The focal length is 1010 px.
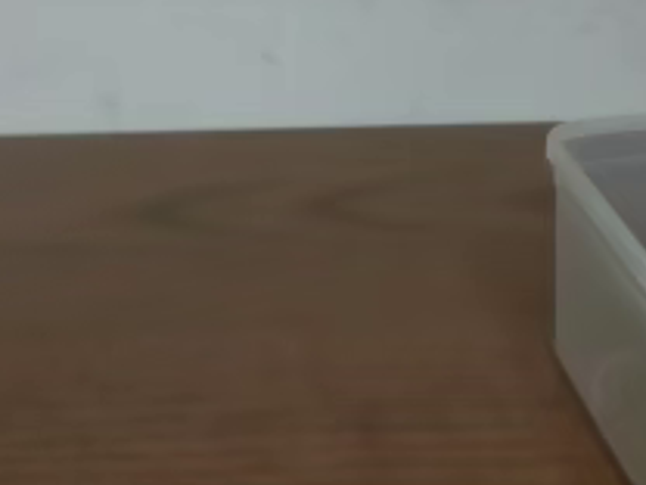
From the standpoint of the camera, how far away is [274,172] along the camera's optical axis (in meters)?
0.567

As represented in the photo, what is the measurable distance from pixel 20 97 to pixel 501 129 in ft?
0.882

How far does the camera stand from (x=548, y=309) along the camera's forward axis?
444 millimetres

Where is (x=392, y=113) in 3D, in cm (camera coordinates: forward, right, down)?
(60.9, 4.3, -7.6)

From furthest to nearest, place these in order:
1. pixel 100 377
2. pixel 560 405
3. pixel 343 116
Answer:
pixel 343 116 → pixel 100 377 → pixel 560 405

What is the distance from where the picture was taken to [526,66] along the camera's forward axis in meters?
0.597

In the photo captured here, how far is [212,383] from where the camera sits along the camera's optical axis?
40.8 centimetres

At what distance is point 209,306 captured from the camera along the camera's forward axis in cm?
45.6

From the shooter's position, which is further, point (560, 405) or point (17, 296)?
point (17, 296)

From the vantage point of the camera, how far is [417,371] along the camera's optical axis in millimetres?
410

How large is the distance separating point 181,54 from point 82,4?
54 millimetres

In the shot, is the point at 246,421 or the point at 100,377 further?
the point at 100,377

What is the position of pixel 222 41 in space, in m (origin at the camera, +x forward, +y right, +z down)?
(0.586, -0.052, -0.109)

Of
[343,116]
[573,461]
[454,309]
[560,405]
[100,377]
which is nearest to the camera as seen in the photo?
[573,461]

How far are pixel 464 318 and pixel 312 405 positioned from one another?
3.41 inches

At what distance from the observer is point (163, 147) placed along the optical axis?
1.949 ft

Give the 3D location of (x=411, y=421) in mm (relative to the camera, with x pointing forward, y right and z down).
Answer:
(383, 34, 68)

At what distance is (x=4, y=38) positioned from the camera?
581 mm

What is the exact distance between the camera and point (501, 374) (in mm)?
405

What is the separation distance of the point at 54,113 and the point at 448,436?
32.9cm

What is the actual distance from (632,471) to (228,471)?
5.55 inches

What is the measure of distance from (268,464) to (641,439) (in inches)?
5.24

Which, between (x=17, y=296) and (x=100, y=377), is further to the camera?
(x=17, y=296)
